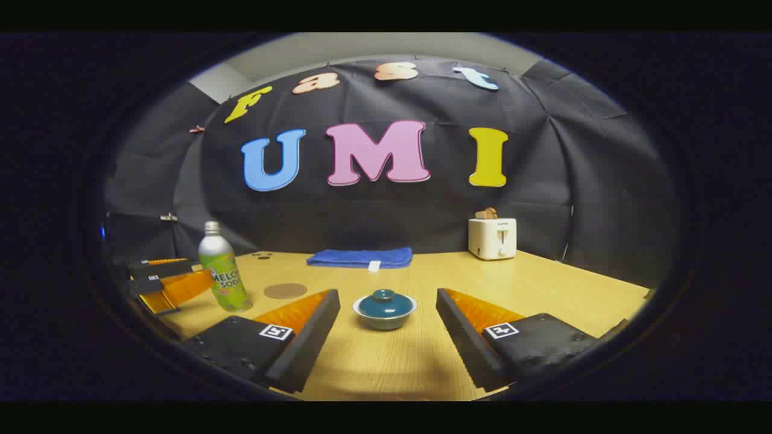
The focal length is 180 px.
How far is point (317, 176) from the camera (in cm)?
61.1
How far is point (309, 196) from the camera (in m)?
0.636
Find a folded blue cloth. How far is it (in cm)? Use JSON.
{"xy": [360, 257], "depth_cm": 62.3}
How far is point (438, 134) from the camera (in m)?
0.553
